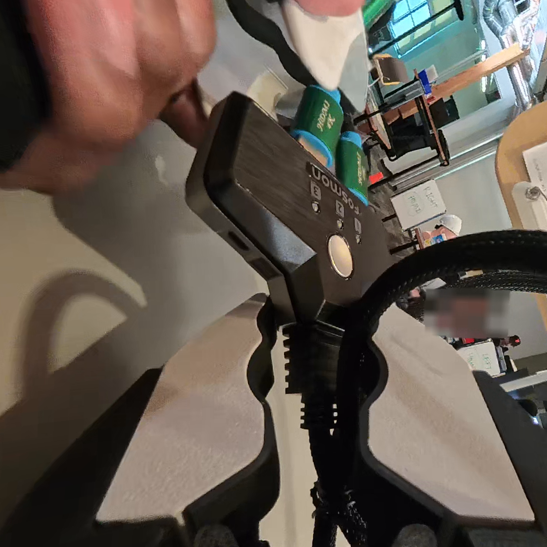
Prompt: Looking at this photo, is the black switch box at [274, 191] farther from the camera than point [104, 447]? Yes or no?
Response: Yes.

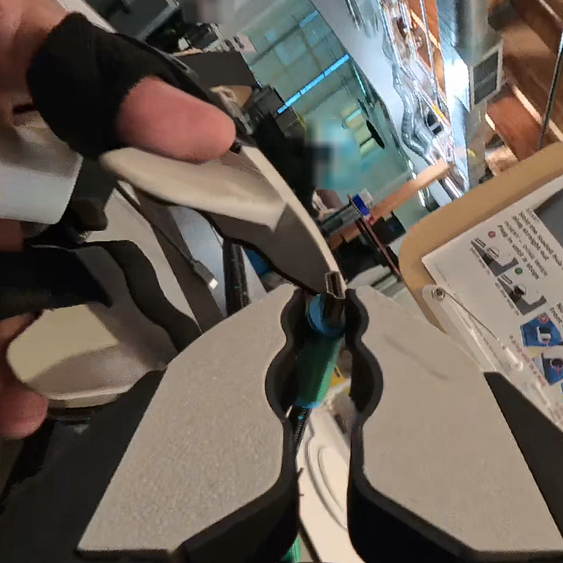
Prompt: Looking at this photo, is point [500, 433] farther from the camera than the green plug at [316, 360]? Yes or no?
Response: No.

